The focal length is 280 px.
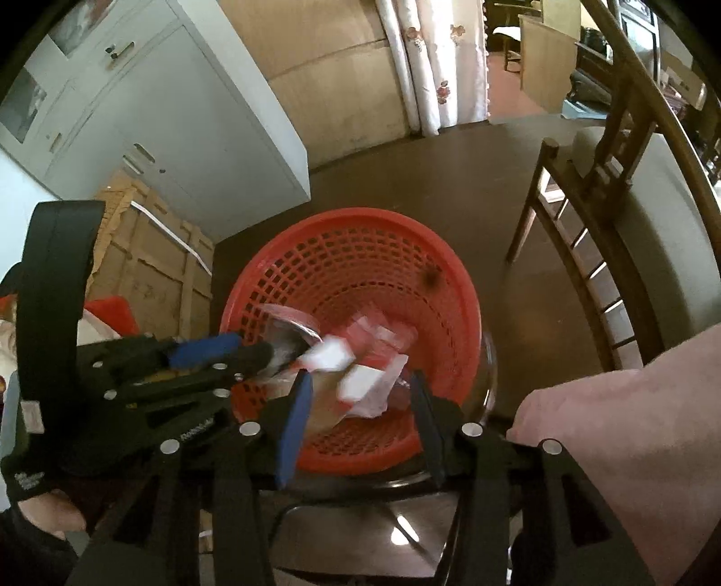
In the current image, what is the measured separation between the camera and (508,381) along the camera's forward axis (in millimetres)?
641

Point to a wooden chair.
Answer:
(609,217)

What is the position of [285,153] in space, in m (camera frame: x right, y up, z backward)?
(-0.272, 0.545, -0.860)

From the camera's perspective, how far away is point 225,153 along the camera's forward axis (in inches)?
28.97

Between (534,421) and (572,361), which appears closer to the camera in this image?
(534,421)

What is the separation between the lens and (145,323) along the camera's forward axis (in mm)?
631

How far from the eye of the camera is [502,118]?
1095 mm

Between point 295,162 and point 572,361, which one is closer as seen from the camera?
point 572,361

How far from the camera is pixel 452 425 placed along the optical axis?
84mm

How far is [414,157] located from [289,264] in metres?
1.058

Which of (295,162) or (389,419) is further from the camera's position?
(295,162)

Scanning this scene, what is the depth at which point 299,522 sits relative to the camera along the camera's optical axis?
2.038 ft

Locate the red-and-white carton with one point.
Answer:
(361,383)

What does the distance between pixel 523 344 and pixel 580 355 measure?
0.189m

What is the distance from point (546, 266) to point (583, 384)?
2.424 feet

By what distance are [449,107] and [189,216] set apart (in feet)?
4.316

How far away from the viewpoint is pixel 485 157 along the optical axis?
38.77 inches

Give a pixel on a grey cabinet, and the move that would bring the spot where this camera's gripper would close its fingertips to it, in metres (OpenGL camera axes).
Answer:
(180, 113), offset (-0.538, 0.609, -0.409)

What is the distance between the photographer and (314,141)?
1161 mm

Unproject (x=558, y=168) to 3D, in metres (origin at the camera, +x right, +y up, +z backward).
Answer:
(0.358, 0.252, -0.366)
